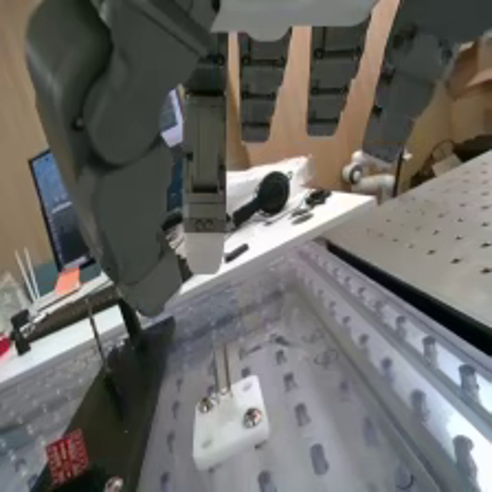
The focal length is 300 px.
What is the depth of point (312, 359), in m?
0.188
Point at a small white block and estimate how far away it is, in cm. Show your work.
Location: (231, 422)
Opposite edges: (195, 438), (264, 405)
Size in the image = sqrt((264 - 195)**2 + (438 - 405)**2) = 76 px
Real size ~ 3.9 cm
Depth = focal length * real size / size in the image = 300 * 3.9 / 76 = 15.4 cm
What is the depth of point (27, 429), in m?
0.260
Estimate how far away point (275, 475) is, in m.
0.131
